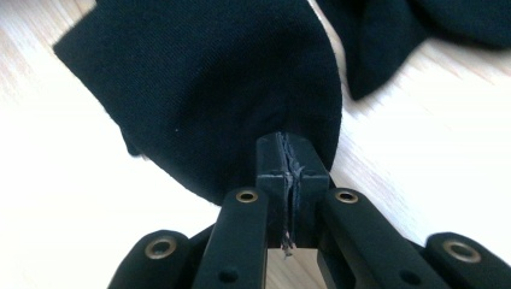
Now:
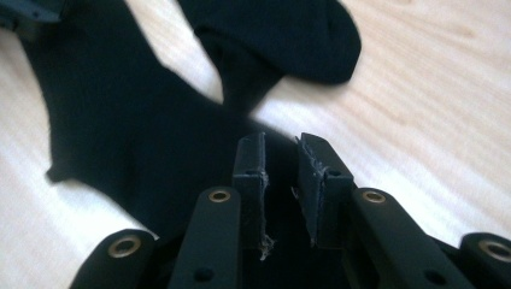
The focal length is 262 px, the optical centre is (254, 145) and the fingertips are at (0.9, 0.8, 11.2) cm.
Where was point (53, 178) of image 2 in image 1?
[132, 150]
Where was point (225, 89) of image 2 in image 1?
[350, 52]
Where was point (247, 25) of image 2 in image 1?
out of view
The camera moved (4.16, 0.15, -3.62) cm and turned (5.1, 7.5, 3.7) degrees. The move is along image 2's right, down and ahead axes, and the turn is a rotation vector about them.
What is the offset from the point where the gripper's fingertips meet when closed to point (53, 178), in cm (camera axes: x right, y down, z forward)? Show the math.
In image 1: (132, 150)
Lens distortion: small
With the camera's turn undone = (132, 150) rotated by (-5.1, -7.5, -3.7) degrees = (88, 184)
Disparity in x = 88 - 53 = 35 px
Pixels from centre = 88 - 254 = -166 px
Depth = (focal length * move right - pixels from centre * move ahead) / disparity = (262 * 4.16 - (-166) * (-3.62)) / 35 = (1089.92 - 600.92) / 35 = 489 / 35 = 14.0 cm
Right of the camera = (x - centre x) * depth / focal length = (53 - 254) * 14.0 / 262 = -10.7 cm
Down from the camera = (y - centre y) * depth / focal length = (178 - 145) * 14.0 / 262 = 1.8 cm
From the fingertips = (right, down, depth) - fingertips = (-10.7, 1.8, 14.0) - (0.9, 0.8, 11.2) = (-11.6, 1.0, 2.8) cm
Between the fingers? no
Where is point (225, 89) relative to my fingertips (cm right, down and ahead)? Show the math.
In image 1: (350, 52)
Lens distortion: small
With the camera's turn undone = (350, 52) rotated by (-5.1, -7.5, -3.7) degrees = (306, 76)
Disparity in x = 306 - 225 = 81 px
Pixels from centre = 306 - 254 = 52 px
Depth = (focal length * move right - pixels from centre * move ahead) / disparity = (262 * 4.16 - 52 * (-3.62)) / 81 = (1089.92 - (-188.24)) / 81 = 1278.16 / 81 = 15.8 cm
Right of the camera = (x - centre x) * depth / focal length = (225 - 254) * 15.8 / 262 = -1.7 cm
Down from the camera = (y - centre y) * depth / focal length = (89 - 145) * 15.8 / 262 = -3.4 cm
From the fingertips = (right, down, depth) - fingertips = (-1.7, -3.4, 15.8) - (0.9, 0.8, 11.2) = (-2.6, -4.2, 4.6) cm
Between the fingers? no
